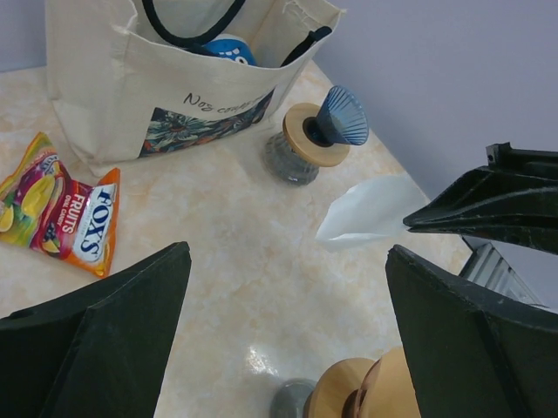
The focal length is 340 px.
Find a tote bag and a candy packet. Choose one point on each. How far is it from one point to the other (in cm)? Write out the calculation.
Tote bag: at (132, 96), depth ≈ 35.8 cm
Candy packet: at (58, 217), depth ≈ 37.0 cm
Offset across the image ≈ 15.5 cm
Depth offset = 37.0 - 35.8 = 1.2 cm
Distance = √(offset across the image² + depth offset²) = √(15.5² + 1.2²) = 15.5 cm
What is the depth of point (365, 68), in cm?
81.6
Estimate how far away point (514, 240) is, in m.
0.254
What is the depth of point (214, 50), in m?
0.539
